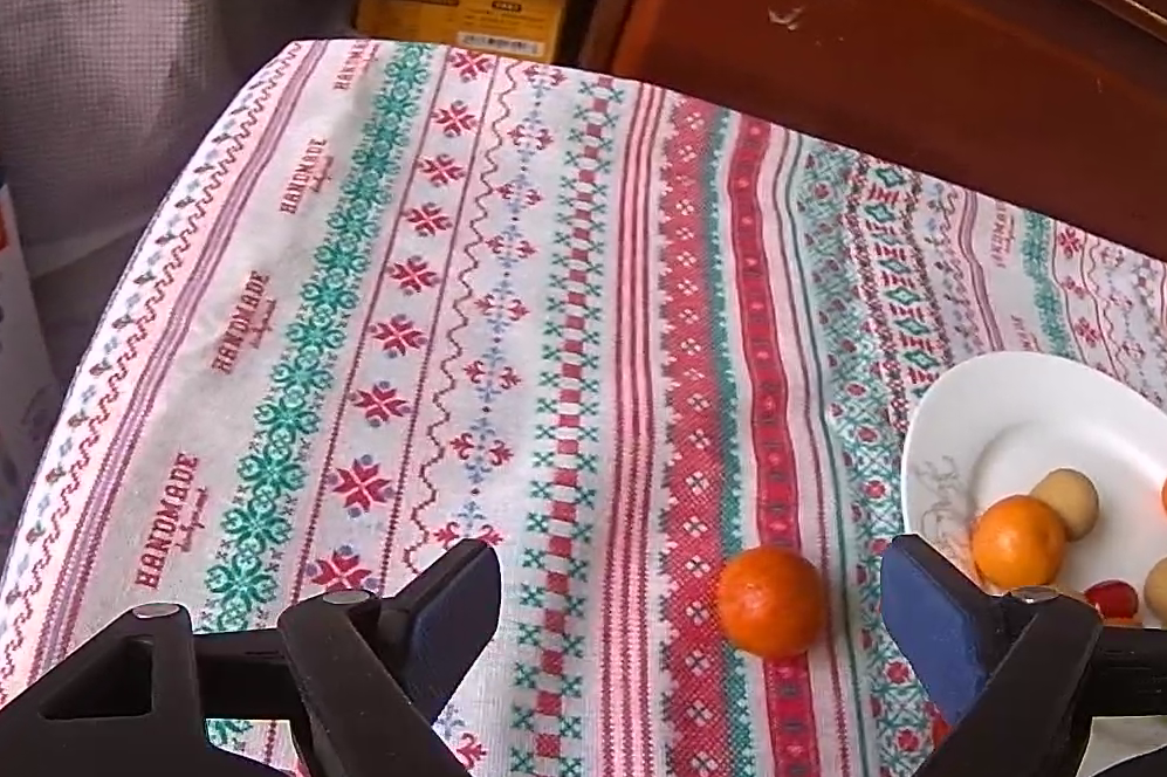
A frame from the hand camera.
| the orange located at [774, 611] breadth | 0.030 metres |
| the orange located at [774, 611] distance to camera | 0.224 metres |
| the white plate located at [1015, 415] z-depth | 0.334 metres |
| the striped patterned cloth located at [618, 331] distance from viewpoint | 0.302 metres |
